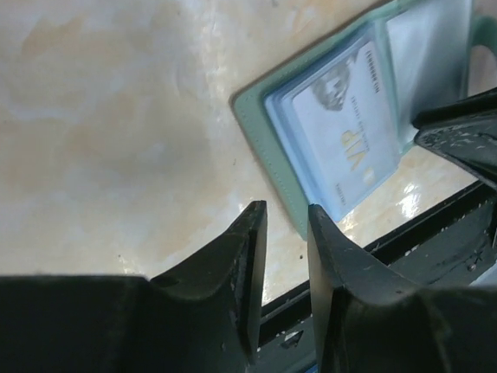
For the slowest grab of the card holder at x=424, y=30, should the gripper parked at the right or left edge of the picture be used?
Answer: left
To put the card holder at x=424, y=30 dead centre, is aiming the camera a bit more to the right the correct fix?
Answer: yes
